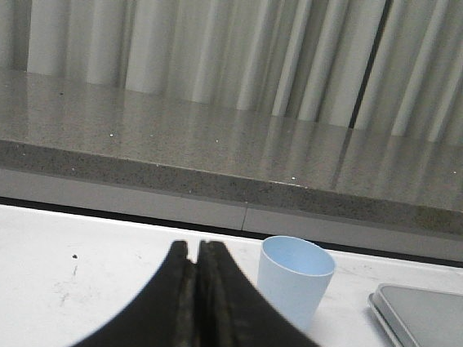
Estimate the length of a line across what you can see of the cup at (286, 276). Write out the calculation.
True size ≈ 6.7 cm
Edges: (259, 264), (323, 294)
Size in the image = √((323 − 259)² + (294 − 264)²) = 71 px
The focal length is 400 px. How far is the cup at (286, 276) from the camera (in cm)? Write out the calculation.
Distance from the camera = focal length × true size ÷ size in the image = 400 × 6.7 ÷ 71 = 37.7 cm
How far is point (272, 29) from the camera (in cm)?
113.8
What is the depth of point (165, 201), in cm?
59.6
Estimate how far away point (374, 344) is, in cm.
42.8
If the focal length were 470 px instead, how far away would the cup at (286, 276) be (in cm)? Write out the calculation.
Distance from the camera = focal length × true size ÷ size in the image = 470 × 6.7 ÷ 71 = 44.4 cm
